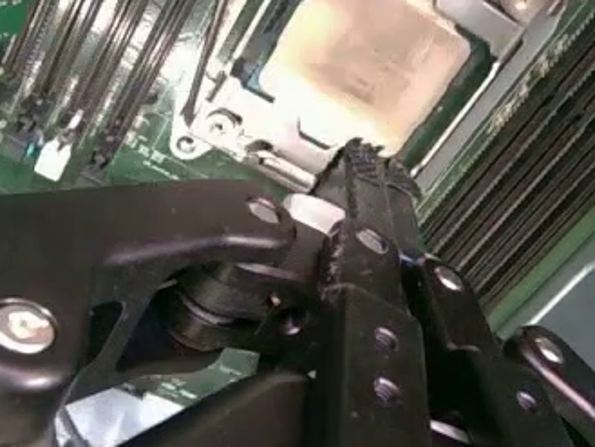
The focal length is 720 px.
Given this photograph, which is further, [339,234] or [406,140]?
[406,140]

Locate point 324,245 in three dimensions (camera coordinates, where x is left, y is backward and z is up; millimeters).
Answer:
(-5, -124, -4)

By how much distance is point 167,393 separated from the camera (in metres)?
0.255

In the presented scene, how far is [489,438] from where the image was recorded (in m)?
0.087

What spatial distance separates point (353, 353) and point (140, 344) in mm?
34

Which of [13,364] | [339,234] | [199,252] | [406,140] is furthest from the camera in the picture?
[406,140]

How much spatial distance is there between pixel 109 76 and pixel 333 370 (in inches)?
5.23

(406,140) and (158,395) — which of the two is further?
(158,395)

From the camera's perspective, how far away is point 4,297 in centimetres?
7.2

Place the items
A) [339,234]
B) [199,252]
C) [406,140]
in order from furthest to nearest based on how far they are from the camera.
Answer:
[406,140] → [339,234] → [199,252]

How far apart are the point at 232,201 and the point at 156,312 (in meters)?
0.021

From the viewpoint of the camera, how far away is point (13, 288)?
74 mm

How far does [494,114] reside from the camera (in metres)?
0.194

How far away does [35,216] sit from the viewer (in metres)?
0.086

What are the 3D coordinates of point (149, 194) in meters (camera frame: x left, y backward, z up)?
(0.021, -0.103, 0.004)

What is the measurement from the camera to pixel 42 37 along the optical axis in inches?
7.23

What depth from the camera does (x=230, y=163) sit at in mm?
206

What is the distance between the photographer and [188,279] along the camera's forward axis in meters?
0.107

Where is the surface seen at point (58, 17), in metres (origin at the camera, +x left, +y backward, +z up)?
(0.060, -0.181, 0.052)

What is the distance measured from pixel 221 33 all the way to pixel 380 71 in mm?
41

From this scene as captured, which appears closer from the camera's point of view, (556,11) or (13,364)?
(13,364)

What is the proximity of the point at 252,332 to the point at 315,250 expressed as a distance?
19mm

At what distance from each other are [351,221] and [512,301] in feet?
0.390
